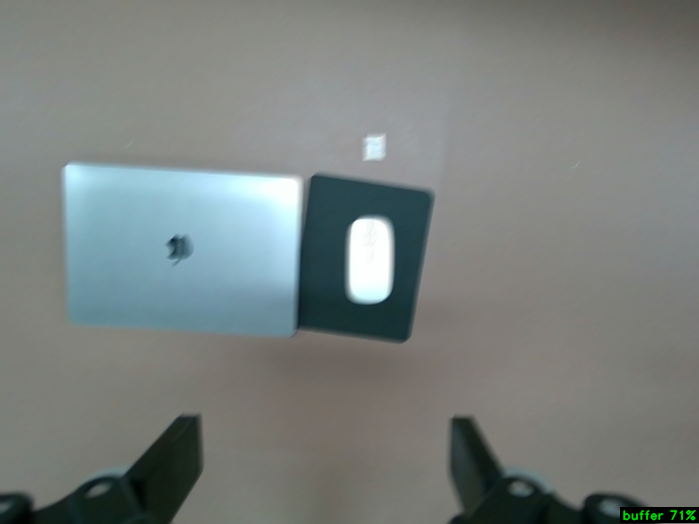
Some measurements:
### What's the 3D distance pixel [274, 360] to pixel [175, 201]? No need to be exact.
25 centimetres

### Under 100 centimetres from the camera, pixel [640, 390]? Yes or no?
yes

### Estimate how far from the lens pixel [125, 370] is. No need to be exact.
58 centimetres

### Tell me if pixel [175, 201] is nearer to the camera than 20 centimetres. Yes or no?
no

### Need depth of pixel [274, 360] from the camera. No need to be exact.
58 centimetres

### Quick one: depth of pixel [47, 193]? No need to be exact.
54 centimetres

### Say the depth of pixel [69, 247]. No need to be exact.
55 centimetres

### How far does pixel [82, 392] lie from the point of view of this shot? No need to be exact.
59 centimetres

